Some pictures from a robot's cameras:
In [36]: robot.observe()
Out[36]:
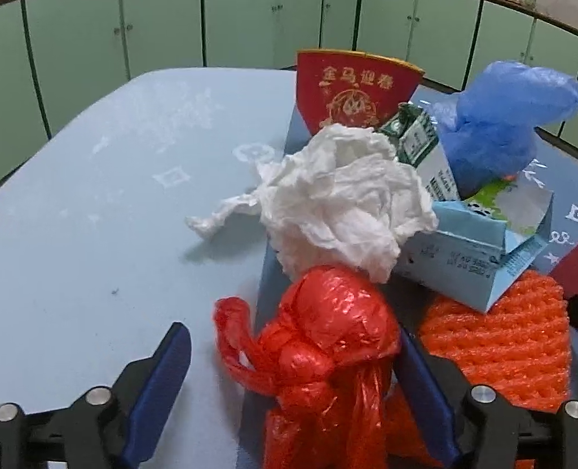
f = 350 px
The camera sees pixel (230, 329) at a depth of 10.8 cm.
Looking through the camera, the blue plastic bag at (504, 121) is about 16.4 cm away.
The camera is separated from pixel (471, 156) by 18.2 cm.
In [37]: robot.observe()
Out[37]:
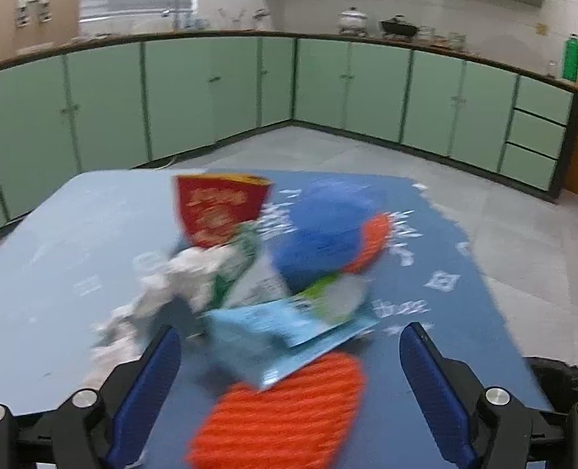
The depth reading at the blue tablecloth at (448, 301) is 28.9 cm.
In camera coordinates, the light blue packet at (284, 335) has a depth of 19.5 cm.
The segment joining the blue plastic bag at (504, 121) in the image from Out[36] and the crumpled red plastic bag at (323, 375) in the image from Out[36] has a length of 17.2 cm.
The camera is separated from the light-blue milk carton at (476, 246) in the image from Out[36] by 11.7 cm.
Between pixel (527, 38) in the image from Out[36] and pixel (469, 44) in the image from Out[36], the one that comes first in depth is pixel (527, 38) in the image from Out[36].
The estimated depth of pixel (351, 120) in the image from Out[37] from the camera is 243.9 cm.
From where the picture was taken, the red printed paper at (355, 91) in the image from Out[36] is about 23.8 cm away.
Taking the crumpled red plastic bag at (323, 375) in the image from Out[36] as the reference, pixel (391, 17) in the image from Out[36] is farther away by 195.3 cm.
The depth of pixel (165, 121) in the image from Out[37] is 178.0 cm.
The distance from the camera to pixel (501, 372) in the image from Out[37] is 21.9 cm.
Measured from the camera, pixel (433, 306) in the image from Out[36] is 12.7 cm away.
